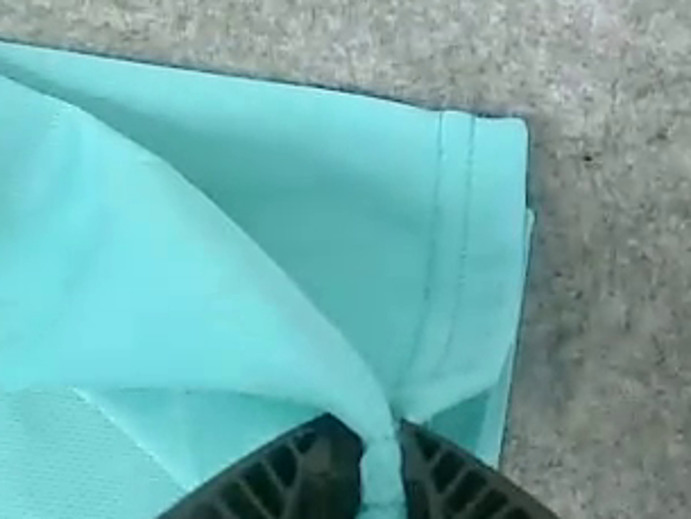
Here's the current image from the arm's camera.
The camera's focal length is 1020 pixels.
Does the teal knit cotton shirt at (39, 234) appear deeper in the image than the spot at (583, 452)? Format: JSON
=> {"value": false}
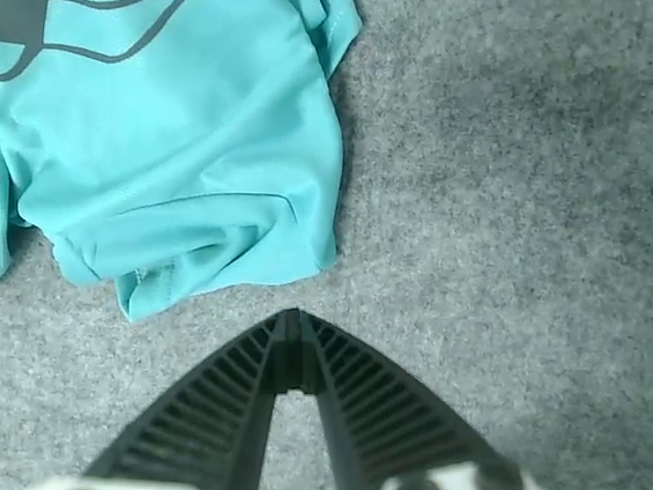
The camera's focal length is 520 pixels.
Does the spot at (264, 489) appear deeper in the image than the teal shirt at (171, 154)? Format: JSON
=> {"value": true}
